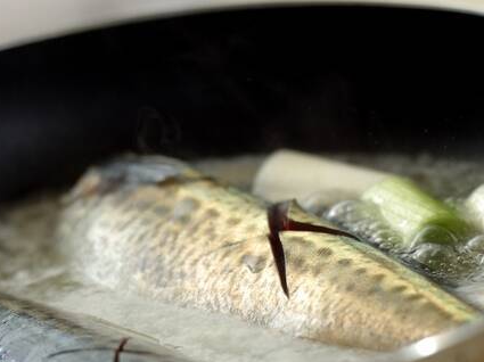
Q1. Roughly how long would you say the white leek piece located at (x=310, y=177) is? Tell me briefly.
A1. The overall length of the white leek piece located at (x=310, y=177) works out to 4.7 centimetres.

